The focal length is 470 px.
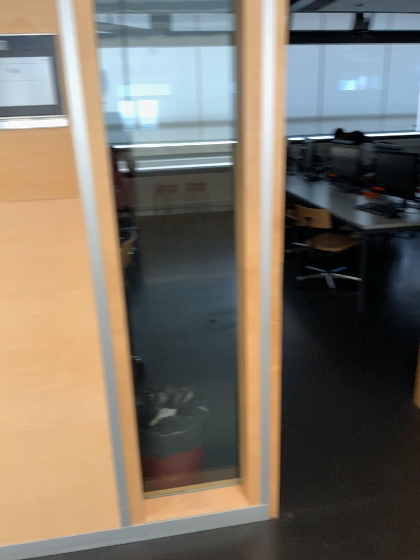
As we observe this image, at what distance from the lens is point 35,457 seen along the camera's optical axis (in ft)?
5.43

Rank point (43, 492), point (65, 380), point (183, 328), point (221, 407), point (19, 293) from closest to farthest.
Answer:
1. point (19, 293)
2. point (65, 380)
3. point (43, 492)
4. point (221, 407)
5. point (183, 328)

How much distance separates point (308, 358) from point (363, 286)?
1341 millimetres

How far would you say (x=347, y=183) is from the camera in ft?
14.7

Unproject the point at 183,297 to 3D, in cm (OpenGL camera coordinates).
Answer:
(-22, -21, -416)

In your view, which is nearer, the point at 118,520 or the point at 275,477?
the point at 118,520

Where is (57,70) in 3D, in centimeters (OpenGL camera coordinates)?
(-42, 56, -129)

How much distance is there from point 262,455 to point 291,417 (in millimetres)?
367

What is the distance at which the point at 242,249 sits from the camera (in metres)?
1.59

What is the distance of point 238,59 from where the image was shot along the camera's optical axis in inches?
54.0

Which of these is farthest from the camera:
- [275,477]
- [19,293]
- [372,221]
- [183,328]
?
[372,221]

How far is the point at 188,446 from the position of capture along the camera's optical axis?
2227 mm

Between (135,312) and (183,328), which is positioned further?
(135,312)

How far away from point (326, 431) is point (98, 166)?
5.91 feet

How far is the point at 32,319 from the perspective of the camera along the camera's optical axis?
1.50m

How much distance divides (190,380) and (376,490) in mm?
1249

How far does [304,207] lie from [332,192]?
0.37 metres

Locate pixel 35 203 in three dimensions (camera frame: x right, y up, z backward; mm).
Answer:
(-514, 208, -1388)

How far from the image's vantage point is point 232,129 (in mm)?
1459

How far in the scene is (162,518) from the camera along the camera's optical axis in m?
1.85

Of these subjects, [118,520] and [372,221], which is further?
[372,221]

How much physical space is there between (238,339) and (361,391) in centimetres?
140

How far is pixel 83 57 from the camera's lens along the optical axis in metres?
1.28
